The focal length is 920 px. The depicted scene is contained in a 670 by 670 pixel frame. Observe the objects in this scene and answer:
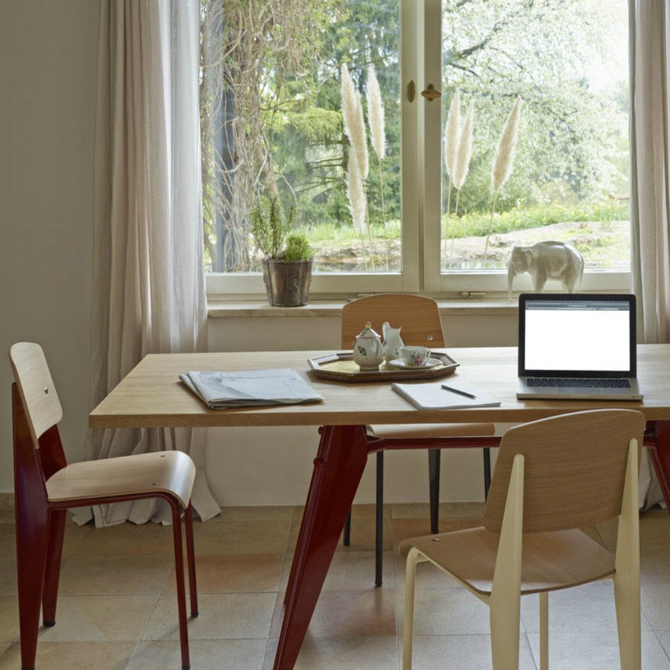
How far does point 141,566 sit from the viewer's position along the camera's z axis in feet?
9.47

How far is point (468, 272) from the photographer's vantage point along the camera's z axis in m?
3.52

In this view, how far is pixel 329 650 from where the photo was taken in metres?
2.34

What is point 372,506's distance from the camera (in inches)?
135

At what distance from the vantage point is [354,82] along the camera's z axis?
345 centimetres

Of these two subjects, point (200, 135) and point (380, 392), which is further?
point (200, 135)

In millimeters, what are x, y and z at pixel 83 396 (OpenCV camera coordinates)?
(-928, 226, 3410)

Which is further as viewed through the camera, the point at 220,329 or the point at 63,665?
the point at 220,329

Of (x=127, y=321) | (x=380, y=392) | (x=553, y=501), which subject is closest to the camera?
(x=553, y=501)

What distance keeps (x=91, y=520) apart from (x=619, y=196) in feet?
7.47

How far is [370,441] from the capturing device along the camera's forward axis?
8.82ft

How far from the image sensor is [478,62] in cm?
344

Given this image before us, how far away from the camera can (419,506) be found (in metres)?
3.41

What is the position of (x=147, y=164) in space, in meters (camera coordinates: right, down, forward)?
(-0.64, -0.58, 3.16)

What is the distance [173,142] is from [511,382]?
158 cm

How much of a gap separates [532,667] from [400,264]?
5.56ft

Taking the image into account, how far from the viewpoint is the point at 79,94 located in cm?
329

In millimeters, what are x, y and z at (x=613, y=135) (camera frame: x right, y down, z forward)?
(1038, -746, 3445)

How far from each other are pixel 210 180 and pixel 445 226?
2.97ft

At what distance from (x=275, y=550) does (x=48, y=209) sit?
1.46 meters

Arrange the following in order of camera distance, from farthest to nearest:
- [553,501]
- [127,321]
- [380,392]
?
[127,321], [380,392], [553,501]

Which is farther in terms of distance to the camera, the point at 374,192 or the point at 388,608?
the point at 374,192

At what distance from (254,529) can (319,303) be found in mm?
865
